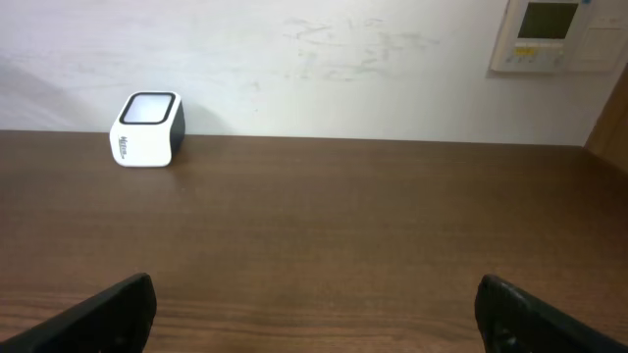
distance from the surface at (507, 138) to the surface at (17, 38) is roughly 91.7 cm
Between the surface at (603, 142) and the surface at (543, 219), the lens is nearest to the surface at (543, 219).
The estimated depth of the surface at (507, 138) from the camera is 63.6 cm.
